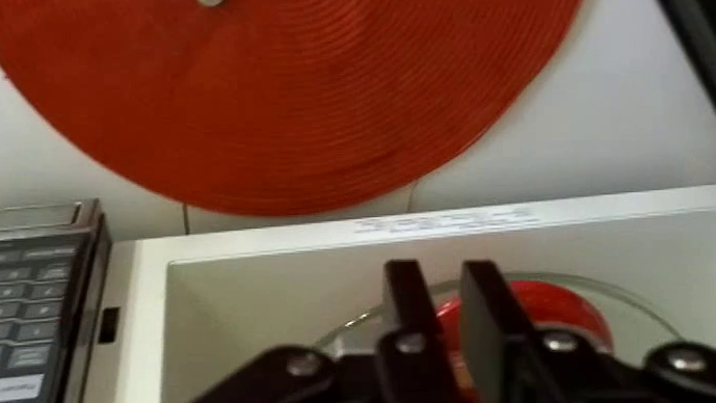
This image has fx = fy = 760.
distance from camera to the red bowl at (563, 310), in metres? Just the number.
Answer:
0.460
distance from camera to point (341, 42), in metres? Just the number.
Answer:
0.471
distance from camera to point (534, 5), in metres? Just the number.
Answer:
0.487
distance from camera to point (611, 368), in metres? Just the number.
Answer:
0.125
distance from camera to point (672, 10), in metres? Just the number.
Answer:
0.502
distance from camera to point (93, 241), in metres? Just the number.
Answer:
0.419
